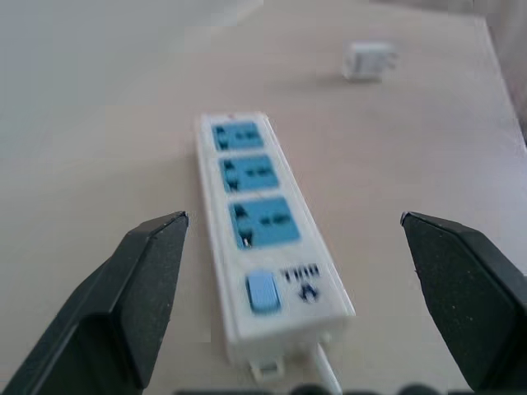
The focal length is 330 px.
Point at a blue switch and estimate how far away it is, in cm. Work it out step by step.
Pixel: (264, 298)
Edges: (249, 295), (276, 288)
Span in pixels = √((276 − 249)² + (295 − 288)²) = 28 px
Real span ≈ 1.3 cm
Distance from the camera = focal length × real span ÷ span in pixels = 330 × 1.3 ÷ 28 = 15.3 cm
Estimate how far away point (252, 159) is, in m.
0.22
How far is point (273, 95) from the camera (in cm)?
36.0
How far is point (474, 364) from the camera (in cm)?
7.0
